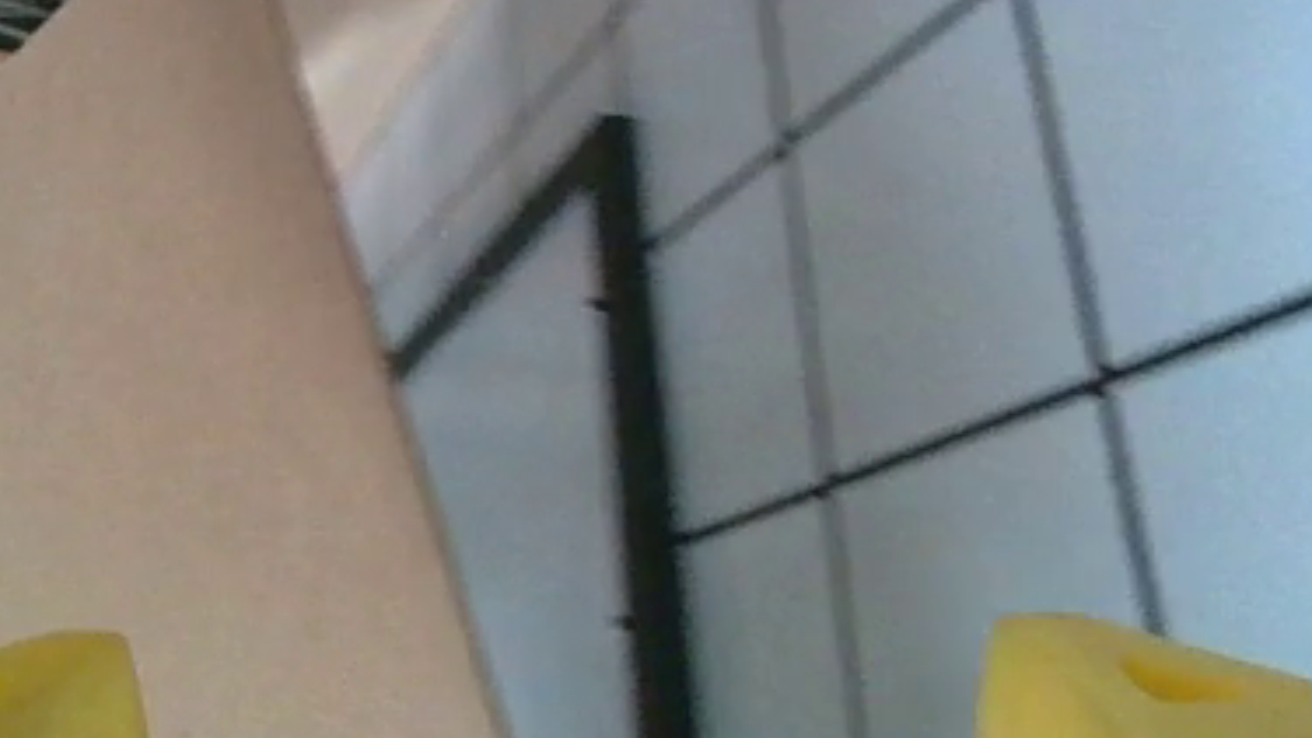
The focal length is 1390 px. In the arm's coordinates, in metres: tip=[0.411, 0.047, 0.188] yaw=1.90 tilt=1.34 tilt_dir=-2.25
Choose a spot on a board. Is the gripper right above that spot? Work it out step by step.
Board: at (71, 487)
Where the gripper would land: right of the picture
Error right in the picture ~ -0.227 m
Error up in the picture ~ 0.075 m
Picture right, in the arm's axes = (cos(yaw), sin(yaw)) = (cos(1.90), sin(1.90)) = (-0.323, 0.946)
Picture up, in the arm's axes = (-sin(yaw), cos(yaw)) = (-0.946, -0.323)
Move = error right * picture right + error up * picture up = -0.227 * (-0.323, 0.946) + 0.075 * (-0.946, -0.323) = (0.002, -0.239) m
Goal = tip + move = (0.411, 0.047) + (0.002, -0.239) = (0.413, -0.192) m
Distance to move = sqrt(0.002**2 + (-0.239)**2) = 0.239 m
Lined up (within 0.02 m)? 0.239 >= 0.02, so no
